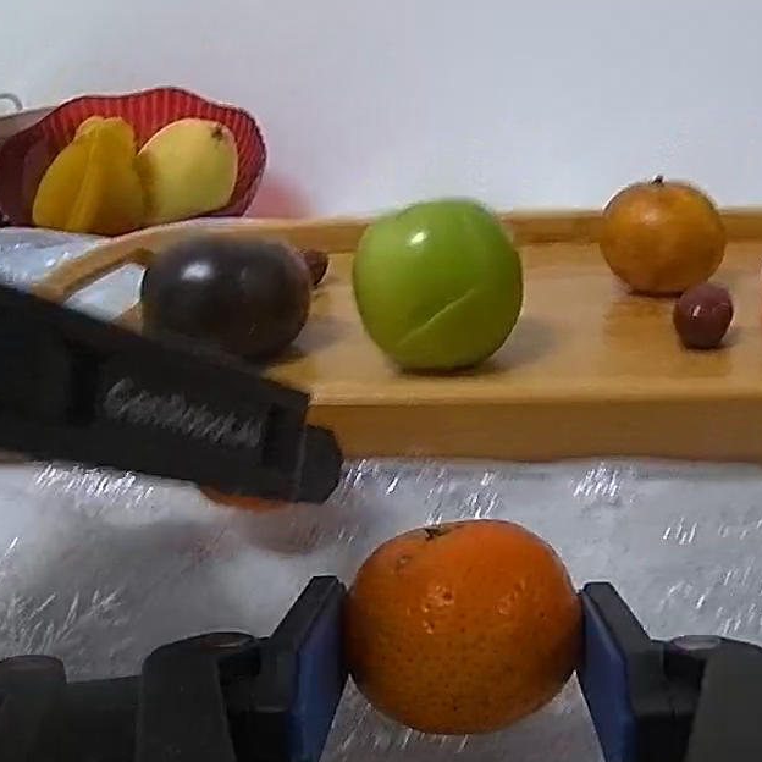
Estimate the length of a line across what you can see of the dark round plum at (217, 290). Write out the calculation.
Physical size ≈ 6.5 cm
Edges: (145, 272), (308, 313)
Apparent size = √((308 - 145)² + (313 - 272)²) = 168 px
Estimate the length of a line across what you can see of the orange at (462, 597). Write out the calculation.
Physical size ≈ 3.0 cm
Edges: (462, 522), (462, 733)
Apparent size = 733 - 522 = 211 px
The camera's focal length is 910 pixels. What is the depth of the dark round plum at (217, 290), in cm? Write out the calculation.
Distance = focal length × physical size / apparent size = 910 × 6.5 / 168 = 35.2 cm
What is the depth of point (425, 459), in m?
0.26
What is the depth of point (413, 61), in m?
0.76
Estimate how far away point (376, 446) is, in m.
0.26
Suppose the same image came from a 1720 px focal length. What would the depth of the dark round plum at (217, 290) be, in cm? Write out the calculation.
Distance = focal length × physical size / apparent size = 1720 × 6.5 / 168 = 66.5 cm
